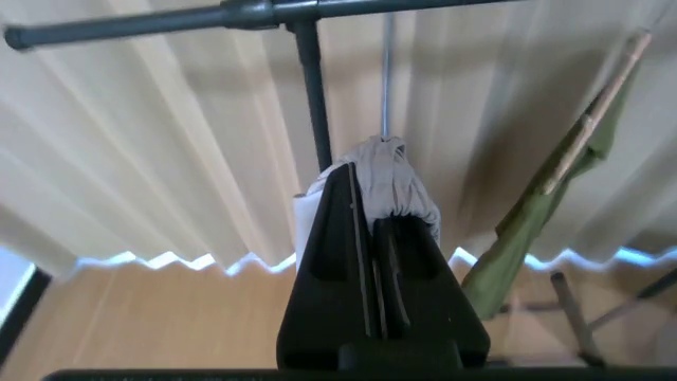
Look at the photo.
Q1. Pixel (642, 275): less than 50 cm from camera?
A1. no

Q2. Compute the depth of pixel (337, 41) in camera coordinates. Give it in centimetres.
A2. 56.3 cm from the camera.

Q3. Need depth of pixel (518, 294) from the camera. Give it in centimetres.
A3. 121.2 cm from the camera.

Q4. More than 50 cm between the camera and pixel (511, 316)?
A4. yes

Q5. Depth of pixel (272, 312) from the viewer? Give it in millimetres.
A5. 1287 mm from the camera.

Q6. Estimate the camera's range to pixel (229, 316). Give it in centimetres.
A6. Its depth is about 129.1 cm.

